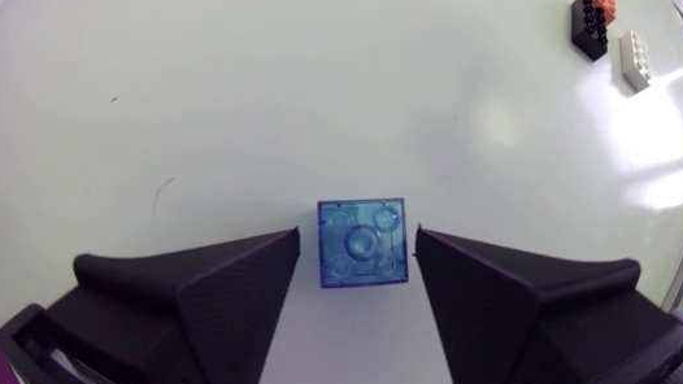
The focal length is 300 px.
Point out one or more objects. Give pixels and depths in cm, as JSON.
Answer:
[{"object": "blue brick", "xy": [365, 243], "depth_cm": 11.5}]

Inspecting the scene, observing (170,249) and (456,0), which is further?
(456,0)

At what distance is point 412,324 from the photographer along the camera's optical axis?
136mm

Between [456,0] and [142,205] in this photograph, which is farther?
[456,0]

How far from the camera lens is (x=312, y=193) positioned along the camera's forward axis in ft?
0.468

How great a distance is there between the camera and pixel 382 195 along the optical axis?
14.4 centimetres

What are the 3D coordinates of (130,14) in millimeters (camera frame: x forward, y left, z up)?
(153, 167, 129)

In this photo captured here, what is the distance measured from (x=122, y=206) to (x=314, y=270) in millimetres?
117

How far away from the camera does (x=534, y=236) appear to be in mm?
144

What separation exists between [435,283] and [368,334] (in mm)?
57

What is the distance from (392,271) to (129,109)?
175mm

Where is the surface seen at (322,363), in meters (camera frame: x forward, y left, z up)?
(0.132, 0.010, -0.088)

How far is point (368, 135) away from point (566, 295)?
0.120 metres

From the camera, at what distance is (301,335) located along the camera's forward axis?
0.134 m

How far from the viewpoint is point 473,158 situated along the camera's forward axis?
148mm

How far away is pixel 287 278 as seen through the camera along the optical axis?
0.395 feet

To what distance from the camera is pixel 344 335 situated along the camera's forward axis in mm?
135
